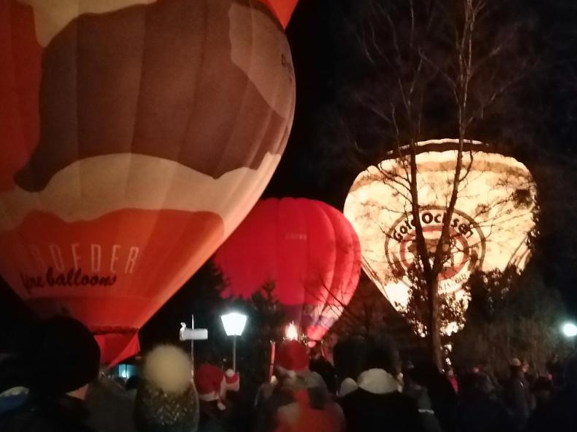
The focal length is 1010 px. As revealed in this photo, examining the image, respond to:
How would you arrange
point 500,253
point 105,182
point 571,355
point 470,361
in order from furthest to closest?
1. point 500,253
2. point 470,361
3. point 105,182
4. point 571,355

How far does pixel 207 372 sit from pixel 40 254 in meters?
4.68

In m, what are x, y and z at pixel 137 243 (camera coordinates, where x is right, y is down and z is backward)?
(-1.62, 0.29, -10.79)

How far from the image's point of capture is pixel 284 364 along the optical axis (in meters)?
5.01

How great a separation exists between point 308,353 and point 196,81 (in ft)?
19.6

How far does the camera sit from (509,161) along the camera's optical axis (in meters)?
22.8

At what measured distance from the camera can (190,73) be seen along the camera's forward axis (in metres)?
10.6

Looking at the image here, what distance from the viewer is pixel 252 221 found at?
84.6 feet

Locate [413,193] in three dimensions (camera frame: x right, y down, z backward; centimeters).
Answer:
(204, -36, -1655)

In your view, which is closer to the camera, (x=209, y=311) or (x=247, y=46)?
(x=247, y=46)

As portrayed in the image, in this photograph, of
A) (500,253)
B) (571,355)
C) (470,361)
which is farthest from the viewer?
(500,253)

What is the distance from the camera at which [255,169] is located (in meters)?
11.7

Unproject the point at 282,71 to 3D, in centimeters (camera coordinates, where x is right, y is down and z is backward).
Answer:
(-7, -169, -1190)

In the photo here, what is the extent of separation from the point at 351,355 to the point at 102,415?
4.35ft

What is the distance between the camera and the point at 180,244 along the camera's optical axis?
11261 millimetres

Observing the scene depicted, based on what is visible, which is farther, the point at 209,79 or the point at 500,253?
the point at 500,253

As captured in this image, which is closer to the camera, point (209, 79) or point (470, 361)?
point (209, 79)

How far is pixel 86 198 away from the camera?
34.3 feet

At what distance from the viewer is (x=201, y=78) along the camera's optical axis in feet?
35.2

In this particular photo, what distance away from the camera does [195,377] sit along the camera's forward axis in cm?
653

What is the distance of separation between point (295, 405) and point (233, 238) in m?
21.6

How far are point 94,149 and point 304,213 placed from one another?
15.4m

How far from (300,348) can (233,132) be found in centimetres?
629
